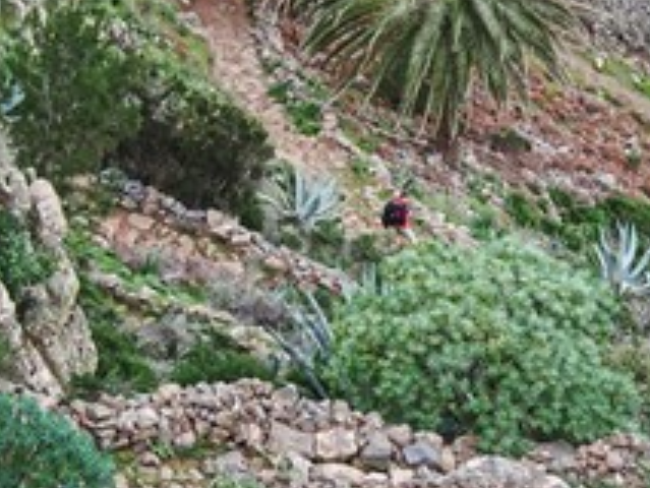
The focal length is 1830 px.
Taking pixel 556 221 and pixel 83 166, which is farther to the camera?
pixel 556 221

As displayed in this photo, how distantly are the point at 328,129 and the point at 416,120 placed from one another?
1.30 metres

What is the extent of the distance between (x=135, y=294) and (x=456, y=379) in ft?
8.97

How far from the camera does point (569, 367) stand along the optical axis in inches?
493

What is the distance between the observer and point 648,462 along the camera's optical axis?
12217 mm

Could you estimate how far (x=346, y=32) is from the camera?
775 inches

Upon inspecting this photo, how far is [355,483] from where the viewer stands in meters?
10.8

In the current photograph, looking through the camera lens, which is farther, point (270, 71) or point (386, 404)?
point (270, 71)

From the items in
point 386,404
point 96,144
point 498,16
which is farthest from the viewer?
point 498,16

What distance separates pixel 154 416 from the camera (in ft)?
35.6

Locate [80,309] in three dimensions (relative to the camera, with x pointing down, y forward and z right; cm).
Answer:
(47, 1305, -174)

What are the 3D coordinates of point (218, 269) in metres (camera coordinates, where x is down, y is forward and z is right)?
(0.21, 15.05, -0.87)

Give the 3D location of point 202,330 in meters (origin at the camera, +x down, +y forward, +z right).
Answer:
(0.64, 13.54, -0.90)

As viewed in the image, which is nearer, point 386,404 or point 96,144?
point 386,404

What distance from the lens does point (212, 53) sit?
19.9 metres

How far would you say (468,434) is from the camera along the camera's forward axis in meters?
12.3

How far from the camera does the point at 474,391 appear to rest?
12.4m

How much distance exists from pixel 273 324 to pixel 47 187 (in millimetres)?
2106

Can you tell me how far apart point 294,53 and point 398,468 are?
9986mm

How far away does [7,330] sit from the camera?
11380 millimetres

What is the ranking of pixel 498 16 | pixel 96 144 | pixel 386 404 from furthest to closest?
pixel 498 16 → pixel 96 144 → pixel 386 404

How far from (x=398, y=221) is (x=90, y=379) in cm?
578

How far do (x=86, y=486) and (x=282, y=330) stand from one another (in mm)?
5397
